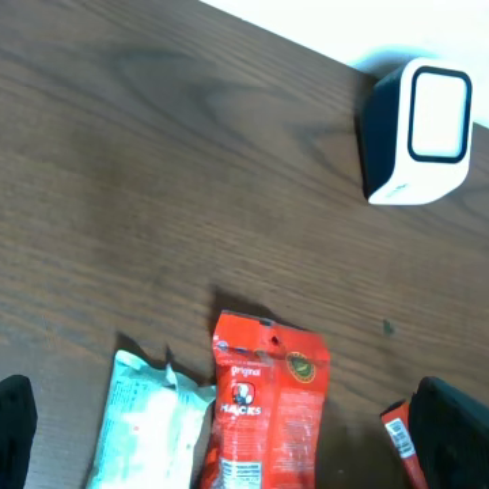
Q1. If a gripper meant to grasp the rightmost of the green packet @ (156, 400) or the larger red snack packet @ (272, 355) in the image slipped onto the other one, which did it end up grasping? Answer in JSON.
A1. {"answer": "the green packet"}

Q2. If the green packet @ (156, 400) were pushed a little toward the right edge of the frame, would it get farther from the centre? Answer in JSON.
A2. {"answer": "no"}

